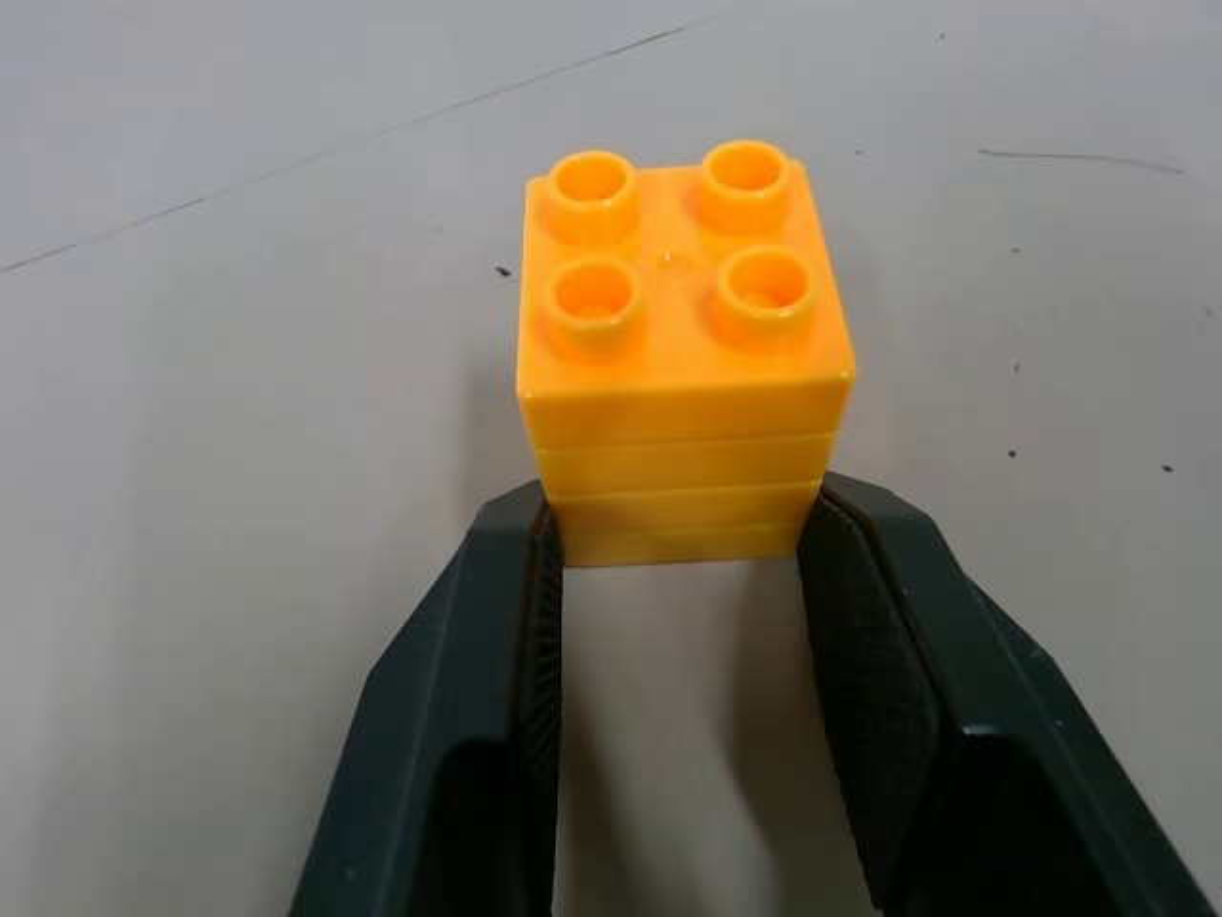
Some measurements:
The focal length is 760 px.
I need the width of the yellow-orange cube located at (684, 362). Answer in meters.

About 0.033 m

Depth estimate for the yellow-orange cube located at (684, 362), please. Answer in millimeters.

About 74 mm

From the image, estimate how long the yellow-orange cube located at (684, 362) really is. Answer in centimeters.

About 4.8 cm

